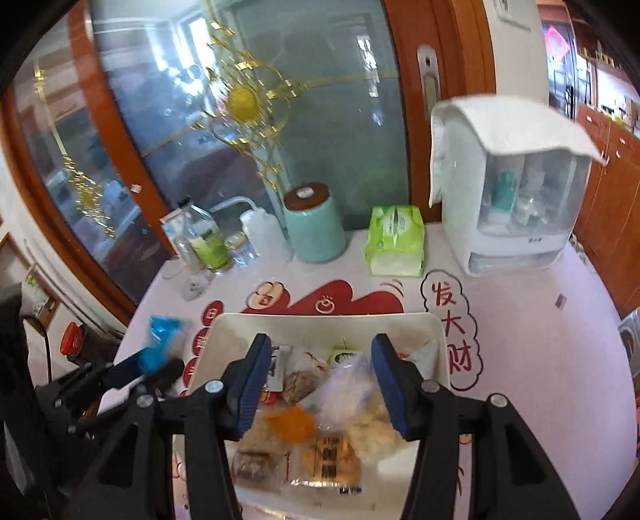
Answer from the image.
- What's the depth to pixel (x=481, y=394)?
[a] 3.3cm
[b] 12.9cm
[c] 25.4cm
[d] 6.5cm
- [c]
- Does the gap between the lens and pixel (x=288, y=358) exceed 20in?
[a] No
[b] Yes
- [a]
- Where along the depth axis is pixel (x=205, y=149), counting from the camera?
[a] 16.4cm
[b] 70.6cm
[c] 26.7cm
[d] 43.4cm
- [d]
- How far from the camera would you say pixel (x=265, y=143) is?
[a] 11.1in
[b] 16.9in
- [b]
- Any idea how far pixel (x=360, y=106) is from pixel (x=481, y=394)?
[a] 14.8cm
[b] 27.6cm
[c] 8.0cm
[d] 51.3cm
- [d]
